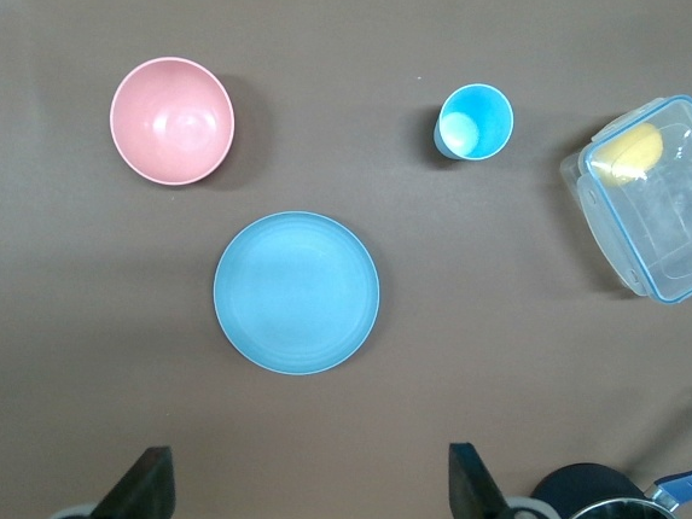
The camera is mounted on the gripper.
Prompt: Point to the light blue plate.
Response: 296,293

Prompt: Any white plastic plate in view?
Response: No.

